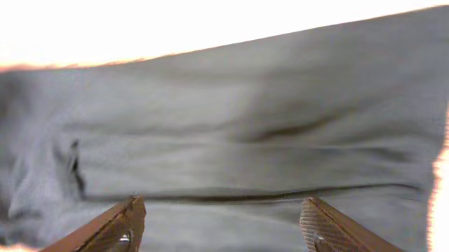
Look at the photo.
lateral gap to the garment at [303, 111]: 74 mm to the right.
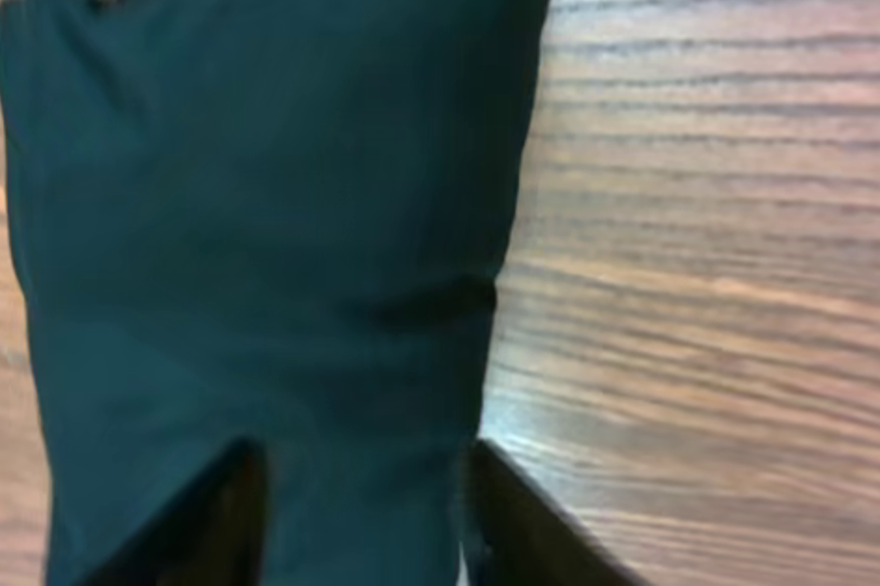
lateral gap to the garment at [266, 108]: 27 mm to the left.
